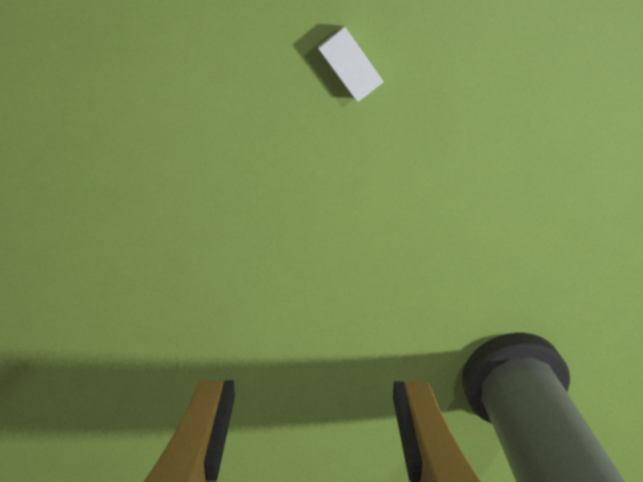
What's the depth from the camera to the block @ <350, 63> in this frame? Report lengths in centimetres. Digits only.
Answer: 35.9
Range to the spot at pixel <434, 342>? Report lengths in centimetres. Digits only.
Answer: 47.1
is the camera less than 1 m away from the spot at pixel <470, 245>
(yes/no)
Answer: yes
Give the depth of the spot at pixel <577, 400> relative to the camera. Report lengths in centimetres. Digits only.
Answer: 49.9
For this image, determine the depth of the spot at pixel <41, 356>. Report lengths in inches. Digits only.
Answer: 18.5
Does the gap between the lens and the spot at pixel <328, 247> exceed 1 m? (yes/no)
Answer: no
